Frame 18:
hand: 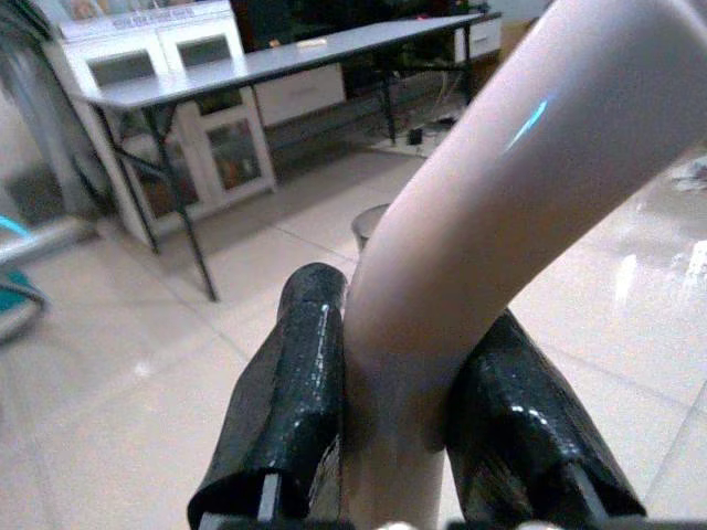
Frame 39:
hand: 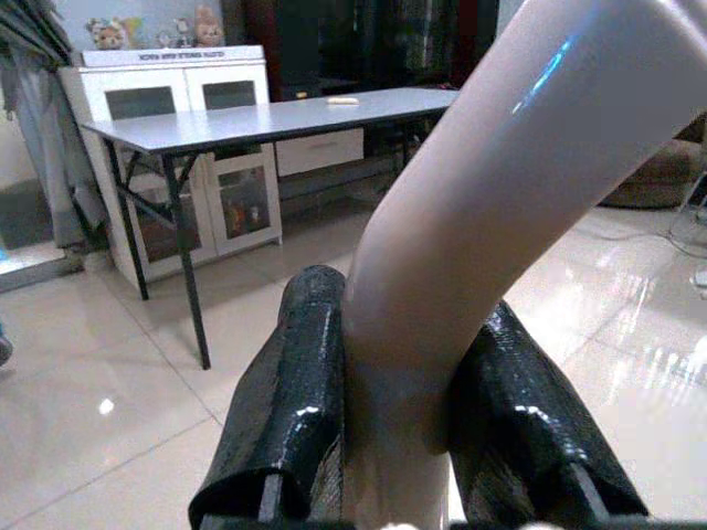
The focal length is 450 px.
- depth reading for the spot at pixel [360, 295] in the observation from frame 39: 69 millimetres
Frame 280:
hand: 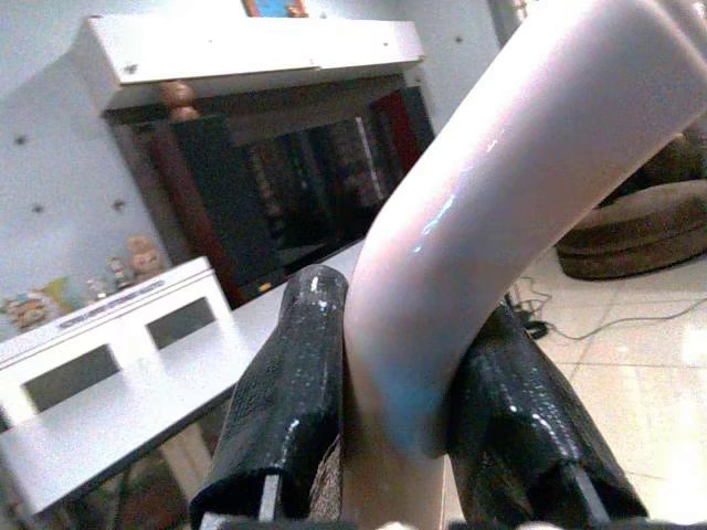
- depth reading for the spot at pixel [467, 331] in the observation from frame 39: 62 millimetres
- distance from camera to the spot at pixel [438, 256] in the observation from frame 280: 61 millimetres
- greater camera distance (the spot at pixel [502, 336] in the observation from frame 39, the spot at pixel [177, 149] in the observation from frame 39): The spot at pixel [177, 149] in the observation from frame 39
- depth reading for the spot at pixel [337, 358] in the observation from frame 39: 67 millimetres
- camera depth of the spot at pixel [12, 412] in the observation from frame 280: 1085 millimetres
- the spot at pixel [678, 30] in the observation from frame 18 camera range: 74 millimetres
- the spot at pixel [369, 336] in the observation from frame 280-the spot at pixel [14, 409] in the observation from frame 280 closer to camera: The spot at pixel [369, 336] in the observation from frame 280
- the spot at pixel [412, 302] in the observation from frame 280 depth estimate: 63 millimetres
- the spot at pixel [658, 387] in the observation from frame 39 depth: 1165 millimetres
